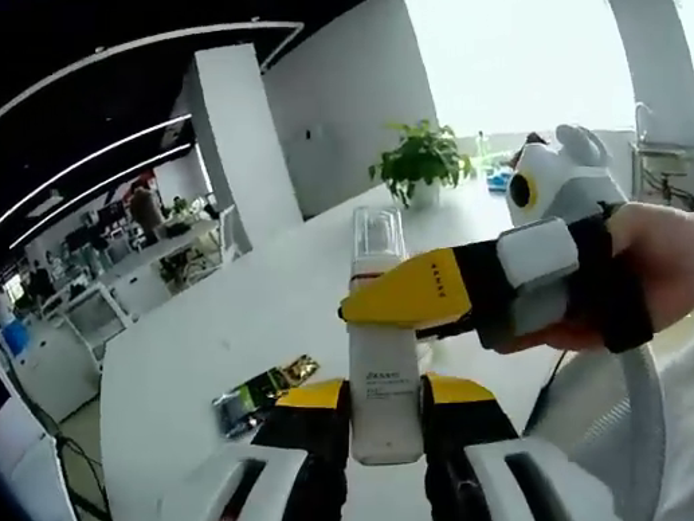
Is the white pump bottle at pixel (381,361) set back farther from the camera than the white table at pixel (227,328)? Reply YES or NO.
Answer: NO
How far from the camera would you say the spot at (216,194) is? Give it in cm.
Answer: I'd say 296.4 cm.
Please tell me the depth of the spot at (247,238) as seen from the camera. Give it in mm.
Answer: Roughly 2910 mm.
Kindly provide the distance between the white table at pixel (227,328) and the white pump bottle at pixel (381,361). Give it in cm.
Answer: roughly 68.0 cm
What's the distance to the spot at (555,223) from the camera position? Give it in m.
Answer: Roughly 0.094 m from the viewpoint.
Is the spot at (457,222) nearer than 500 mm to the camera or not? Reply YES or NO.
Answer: NO
